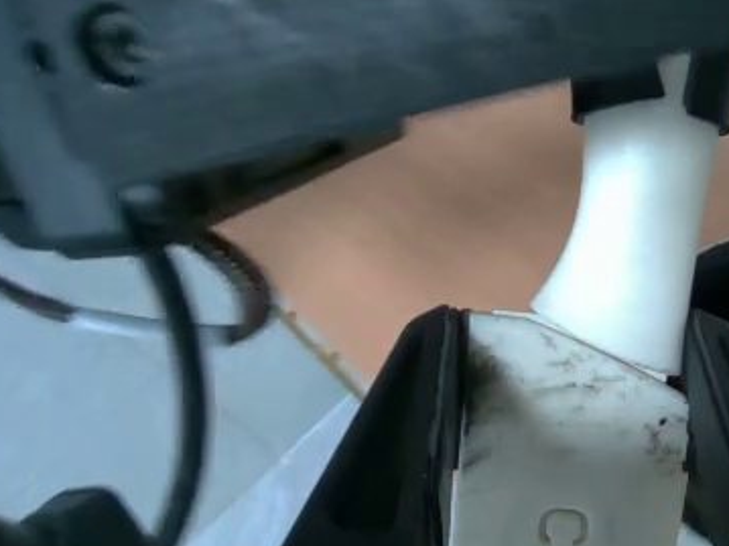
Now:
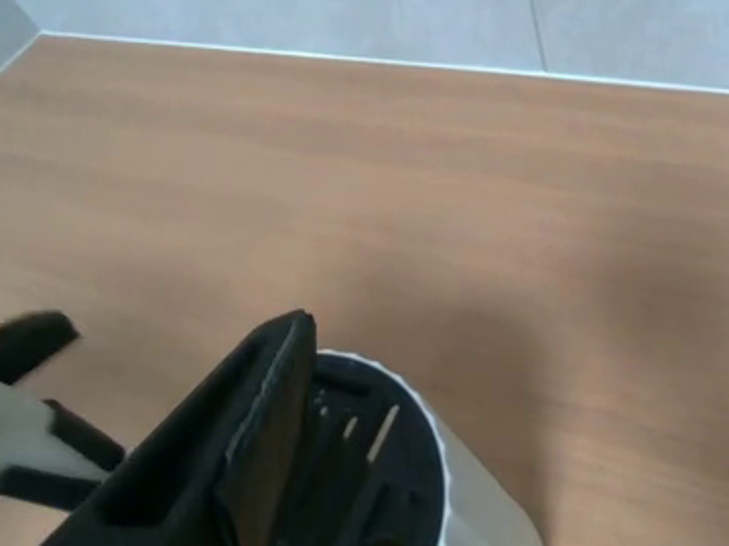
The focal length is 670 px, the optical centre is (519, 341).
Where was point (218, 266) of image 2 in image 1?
[585, 133]
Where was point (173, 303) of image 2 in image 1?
[535, 157]
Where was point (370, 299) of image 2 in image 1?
out of view
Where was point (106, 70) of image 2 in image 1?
out of view
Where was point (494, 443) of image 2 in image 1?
out of view
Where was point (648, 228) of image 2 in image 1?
out of view
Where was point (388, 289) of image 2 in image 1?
out of view
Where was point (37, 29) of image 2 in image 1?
out of view
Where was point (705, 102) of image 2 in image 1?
out of view
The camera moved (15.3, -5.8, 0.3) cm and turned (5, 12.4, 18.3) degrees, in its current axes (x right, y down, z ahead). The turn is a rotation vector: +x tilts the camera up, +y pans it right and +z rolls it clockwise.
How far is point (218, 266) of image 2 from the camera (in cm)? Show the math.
In image 1: (585, 133)
Lens distortion: small
With the camera's turn undone = (585, 133) rotated by (-5, -12.4, -18.3) degrees = (383, 206)
Parallax in x = 383 − 218 = 165 px
Pixels from centre = 383 − 519 = -136 px
Depth = (focal length × move right − pixels from centre × move ahead) / parallax = (670 × 15.3 − (-136) × 0.3) / 165 = (10251 − (-40.8)) / 165 = 10291.8 / 165 = 62.4 cm
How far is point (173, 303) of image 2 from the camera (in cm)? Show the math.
In image 1: (535, 157)
Lens distortion: small
With the camera's turn undone = (535, 157) rotated by (-5, -12.4, -18.3) degrees = (341, 241)
Parallax in x = 341 − 173 = 168 px
Pixels from centre = 341 − 519 = -178 px
Depth = (focal length × move right − pixels from centre × move ahead) / parallax = (670 × 15.3 − (-178) × 0.3) / 168 = (10251 − (-53.4)) / 168 = 10304.4 / 168 = 61.3 cm
